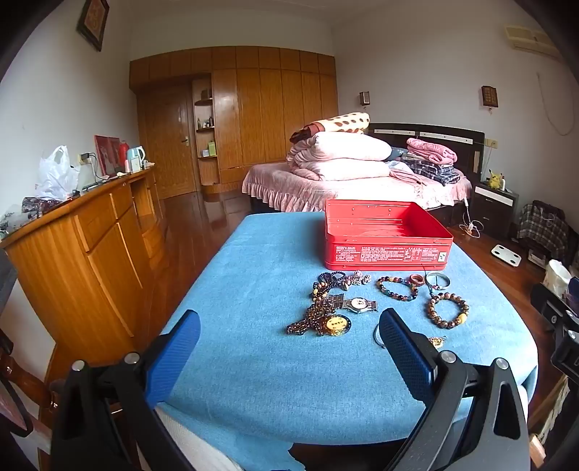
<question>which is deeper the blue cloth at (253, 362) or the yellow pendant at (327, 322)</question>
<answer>The yellow pendant</answer>
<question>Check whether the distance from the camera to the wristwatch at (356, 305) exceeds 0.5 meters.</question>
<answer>No</answer>
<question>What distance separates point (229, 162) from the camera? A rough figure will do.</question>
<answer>~3.3 meters</answer>
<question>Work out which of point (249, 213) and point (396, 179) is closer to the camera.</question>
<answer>Point (396, 179)</answer>
